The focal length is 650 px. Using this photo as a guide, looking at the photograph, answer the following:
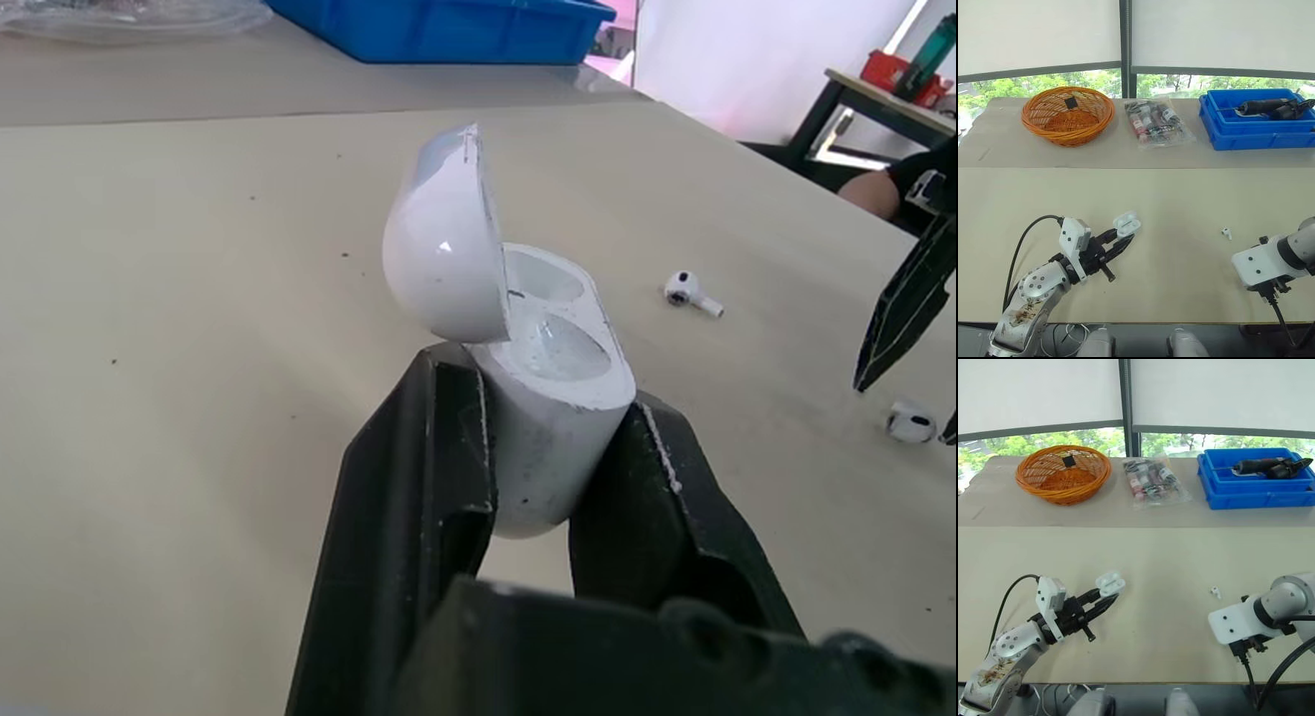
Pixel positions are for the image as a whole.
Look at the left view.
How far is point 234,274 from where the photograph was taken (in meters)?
0.224

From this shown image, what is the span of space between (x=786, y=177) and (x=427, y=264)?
2.154 ft

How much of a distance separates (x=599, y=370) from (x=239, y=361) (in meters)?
0.145

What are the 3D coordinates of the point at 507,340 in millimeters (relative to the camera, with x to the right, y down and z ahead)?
(3, -2, 76)

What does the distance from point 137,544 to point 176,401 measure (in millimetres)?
44

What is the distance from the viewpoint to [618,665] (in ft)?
0.145

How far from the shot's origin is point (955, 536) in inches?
9.65

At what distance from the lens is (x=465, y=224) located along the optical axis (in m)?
0.063

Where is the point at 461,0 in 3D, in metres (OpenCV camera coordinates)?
(-0.013, -0.268, 0.487)

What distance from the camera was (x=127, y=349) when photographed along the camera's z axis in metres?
0.181

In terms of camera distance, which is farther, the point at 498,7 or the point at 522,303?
the point at 498,7

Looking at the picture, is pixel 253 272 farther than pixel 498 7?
No

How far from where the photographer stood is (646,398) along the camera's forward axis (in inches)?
3.15

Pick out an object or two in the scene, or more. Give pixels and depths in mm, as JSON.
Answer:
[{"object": "earbud case", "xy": [523, 399], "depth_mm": 71}]

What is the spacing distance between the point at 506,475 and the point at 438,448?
0.015 meters

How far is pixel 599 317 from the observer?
89mm

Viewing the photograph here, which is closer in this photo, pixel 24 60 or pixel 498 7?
pixel 24 60

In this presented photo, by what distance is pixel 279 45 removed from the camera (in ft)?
1.429
